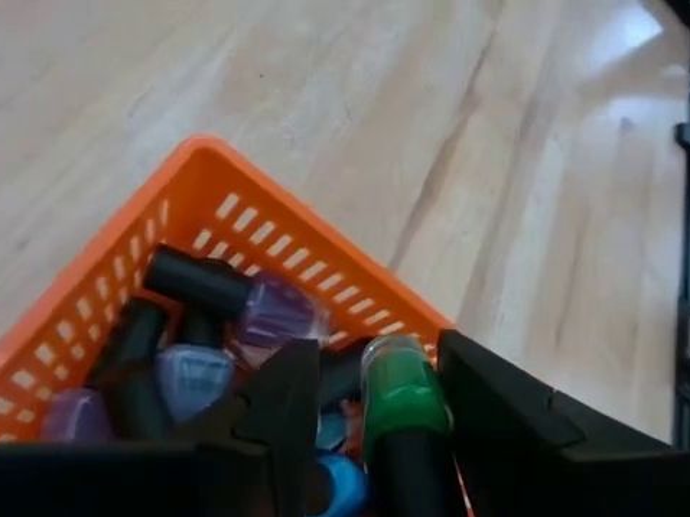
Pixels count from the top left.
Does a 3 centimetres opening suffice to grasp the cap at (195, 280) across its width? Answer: yes
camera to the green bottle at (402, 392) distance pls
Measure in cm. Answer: 8.4 centimetres
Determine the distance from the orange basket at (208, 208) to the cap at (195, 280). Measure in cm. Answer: 2.2 centimetres
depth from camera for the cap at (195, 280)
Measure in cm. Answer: 14.3 centimetres
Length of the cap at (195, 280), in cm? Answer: 3.0 centimetres
